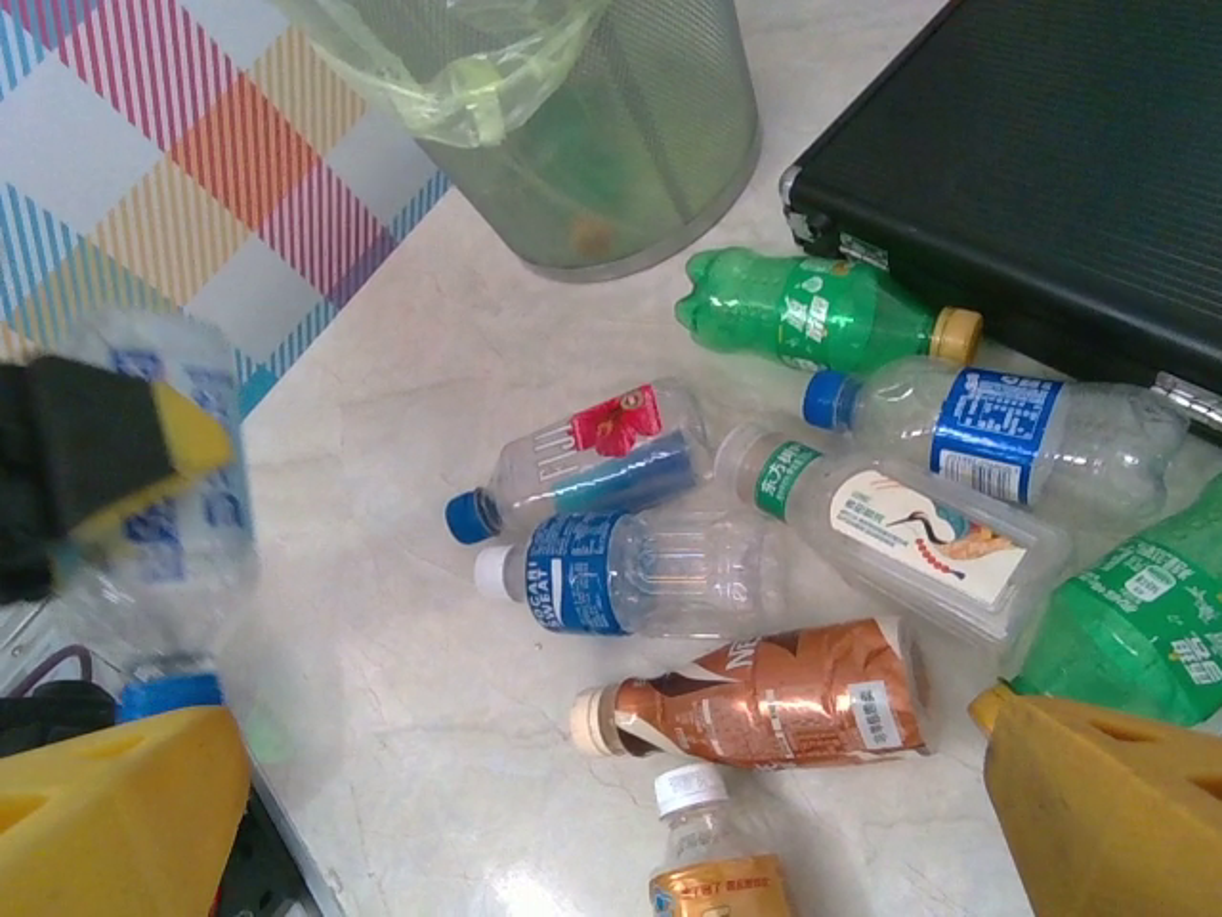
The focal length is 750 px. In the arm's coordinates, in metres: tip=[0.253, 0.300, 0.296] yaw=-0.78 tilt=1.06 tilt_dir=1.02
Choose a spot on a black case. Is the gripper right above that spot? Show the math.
Black case: pixel (1028, 167)
Spot straight below the gripper: (864, 870)
Gap right in the picture: about 0.139 m
Gap up in the picture: about 0.293 m
Picture right, in the arm's axes = (cos(yaw), sin(yaw)) = (cos(-0.78), sin(-0.78)) = (0.711, -0.703)
Picture up, in the arm's axes = (-sin(yaw), cos(yaw)) = (0.703, 0.711)
Move = gap right * picture right + gap up * picture up = 0.139 * (0.711, -0.703) + 0.293 * (0.703, 0.711) = (0.305, 0.111) m
New position = tip + move = (0.253, 0.300) + (0.305, 0.111) = (0.558, 0.411) m
Length of the move = sqrt(0.305^2 + 0.111^2) = 0.325 m
Lined up (within 0.02 m)? 0.325 >= 0.02, so no
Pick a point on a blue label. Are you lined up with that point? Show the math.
Blue label: pixel (995, 415)
Spot straight below the gripper: (864, 870)
Gap right in the picture: about 0.091 m
Gap up in the picture: about 0.166 m
Picture right, in the arm's axes = (cos(yaw), sin(yaw)) = (cos(-0.78), sin(-0.78)) = (0.711, -0.703)
Picture up, in the arm's axes = (-sin(yaw), cos(yaw)) = (0.703, 0.711)
Move = gap right * picture right + gap up * picture up = 0.091 * (0.711, -0.703) + 0.166 * (0.703, 0.711) = (0.181, 0.054) m
New position = tip + move = (0.253, 0.300) + (0.181, 0.054) = (0.434, 0.354) m
Length of the move = sqrt(0.181^2 + 0.054^2) = 0.189 m
Lined up (within 0.02 m)? 0.189 >= 0.02, so no
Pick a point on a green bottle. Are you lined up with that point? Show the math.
Green bottle: pixel (808, 314)
Spot straight below the gripper: (864, 870)
Gap right in the picture: about 0.025 m, ignoring height (the point only appears left of the landing spot because of the viewpoint)
Gap up in the picture: about 0.248 m
Picture right, in the arm's axes = (cos(yaw), sin(yaw)) = (cos(-0.78), sin(-0.78)) = (0.711, -0.703)
Picture up, in the arm's axes = (-sin(yaw), cos(yaw)) = (0.703, 0.711)
Move = gap right * picture right + gap up * picture up = 0.025 * (0.711, -0.703) + 0.248 * (0.703, 0.711) = (0.192, 0.159) m
New position = tip + move = (0.253, 0.300) + (0.192, 0.159) = (0.445, 0.459) m
Length of the move = sqrt(0.192^2 + 0.159^2) = 0.249 m
Lined up (within 0.02 m)? 0.249 >= 0.02, so no
